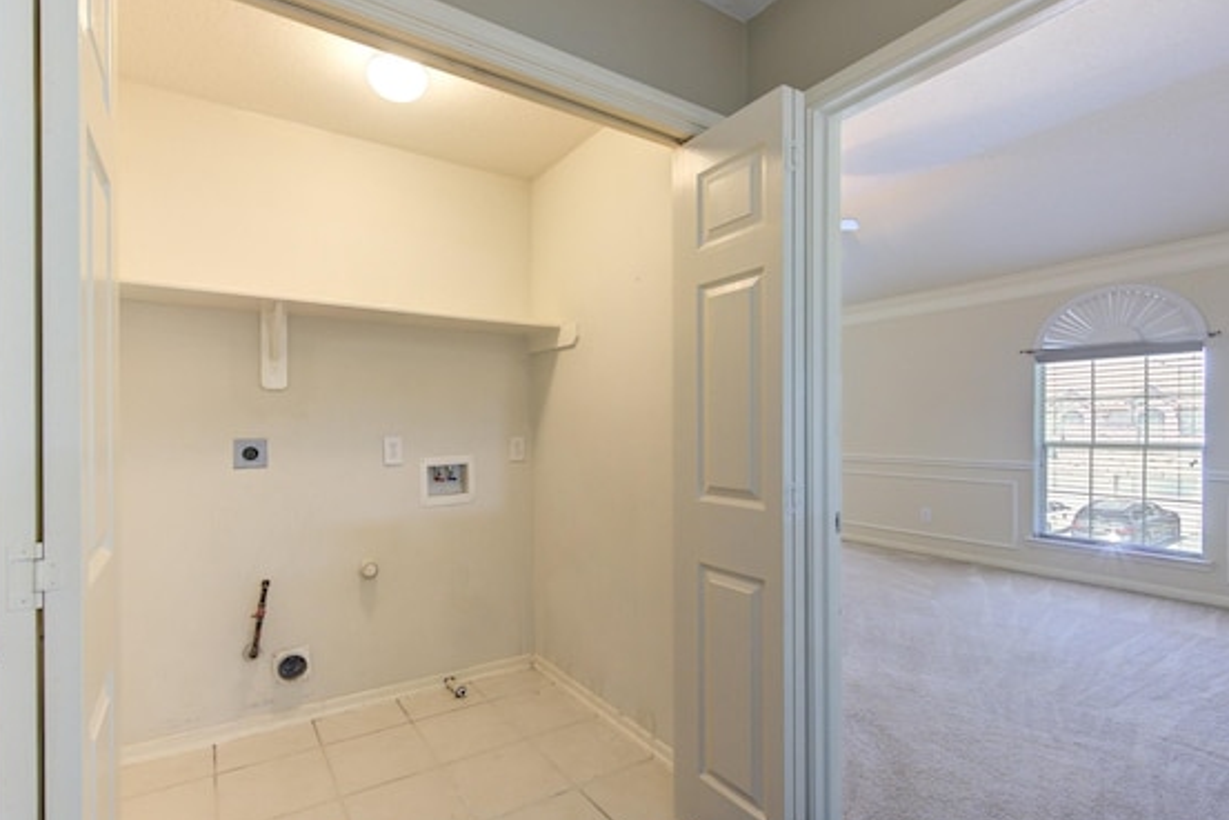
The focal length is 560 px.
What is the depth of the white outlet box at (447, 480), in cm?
272.2
